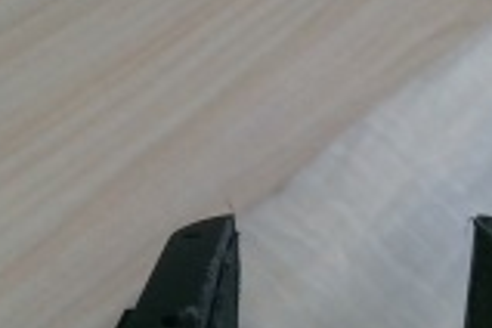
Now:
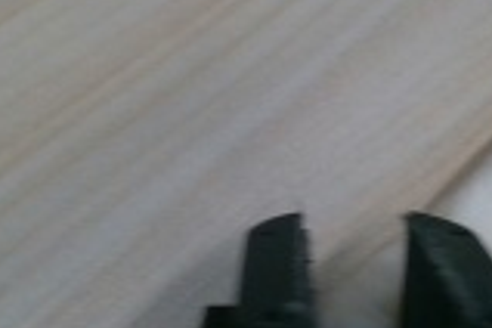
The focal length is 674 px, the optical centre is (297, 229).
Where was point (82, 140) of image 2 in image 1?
[19, 150]
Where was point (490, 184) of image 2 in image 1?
[313, 165]
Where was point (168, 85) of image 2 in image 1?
[83, 111]
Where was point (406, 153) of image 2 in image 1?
[251, 152]
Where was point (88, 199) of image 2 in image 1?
[21, 189]
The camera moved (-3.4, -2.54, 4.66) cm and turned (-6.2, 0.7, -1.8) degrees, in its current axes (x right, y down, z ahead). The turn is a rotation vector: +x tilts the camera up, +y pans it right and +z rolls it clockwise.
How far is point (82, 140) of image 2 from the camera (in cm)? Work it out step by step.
Match in image 1: (19, 150)
Lens distortion: small
With the camera's turn undone = (19, 150) rotated by (6.2, -0.7, 1.8) degrees = (8, 65)
Parallax in y = 65 - 140 = -75 px
Pixels from centre = 65 - 229 = -164 px
Depth = (focal length · move down - pixels from centre · move ahead) / parallax = (674 · (-2.54) - (-164) · 4.66) / (-75) = (-1711.96 - (-764.24)) / (-75) = -947.72 / (-75) = 12.6 cm
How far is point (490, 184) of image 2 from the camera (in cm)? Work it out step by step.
Match in image 1: (313, 165)
Lens distortion: small
With the camera's turn undone = (313, 165) rotated by (6.2, -0.7, 1.8) degrees = (308, 91)
Parallax in x = 308 - 490 = -182 px
Pixels from centre = 308 - 297 = 11 px
Depth = (focal length · move right - pixels from centre · move ahead) / parallax = (674 · (-3.4) - 11 · 4.66) / (-182) = (-2291.6 - 51.26) / (-182) = -2342.86 / (-182) = 12.9 cm
